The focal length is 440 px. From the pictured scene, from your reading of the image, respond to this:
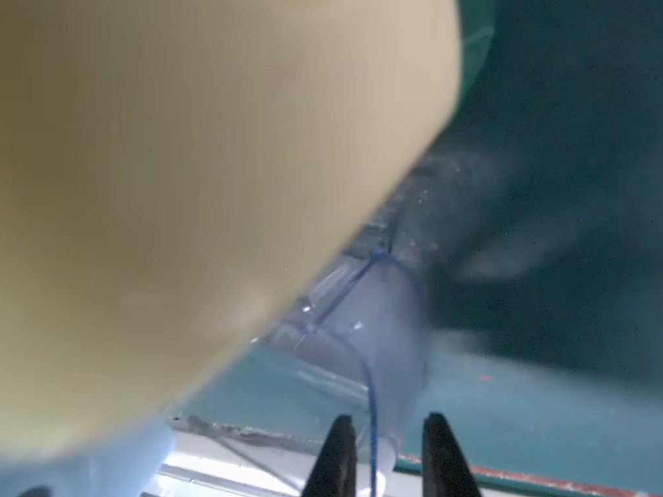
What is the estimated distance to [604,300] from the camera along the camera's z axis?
8.8cm

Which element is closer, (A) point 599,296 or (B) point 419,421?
(A) point 599,296

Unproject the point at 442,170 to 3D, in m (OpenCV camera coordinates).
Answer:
(0.024, -0.016, 0.090)

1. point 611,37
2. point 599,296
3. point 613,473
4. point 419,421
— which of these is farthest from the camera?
point 419,421

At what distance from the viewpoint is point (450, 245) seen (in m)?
0.10

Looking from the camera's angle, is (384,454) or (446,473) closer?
(446,473)

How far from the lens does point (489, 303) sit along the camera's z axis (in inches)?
3.99

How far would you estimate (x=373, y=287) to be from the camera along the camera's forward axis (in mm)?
107

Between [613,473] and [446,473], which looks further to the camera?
[613,473]

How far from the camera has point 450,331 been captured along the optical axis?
0.366 feet

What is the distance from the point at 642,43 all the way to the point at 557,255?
40 mm

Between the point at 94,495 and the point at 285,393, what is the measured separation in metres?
0.07

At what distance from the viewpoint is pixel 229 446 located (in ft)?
0.65

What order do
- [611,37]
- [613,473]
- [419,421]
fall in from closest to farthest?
1. [611,37]
2. [613,473]
3. [419,421]

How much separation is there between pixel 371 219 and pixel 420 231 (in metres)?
0.01

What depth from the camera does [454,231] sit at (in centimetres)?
9.6

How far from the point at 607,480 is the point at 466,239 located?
0.07 metres

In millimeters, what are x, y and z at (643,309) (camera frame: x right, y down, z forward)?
(63, 11, 85)

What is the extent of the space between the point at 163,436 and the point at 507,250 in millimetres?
90

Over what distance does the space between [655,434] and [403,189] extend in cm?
7.8

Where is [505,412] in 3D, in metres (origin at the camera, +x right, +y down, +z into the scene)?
(0.046, 0.040, 0.117)

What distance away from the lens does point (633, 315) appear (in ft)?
0.28

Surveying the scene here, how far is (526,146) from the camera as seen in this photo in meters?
0.08
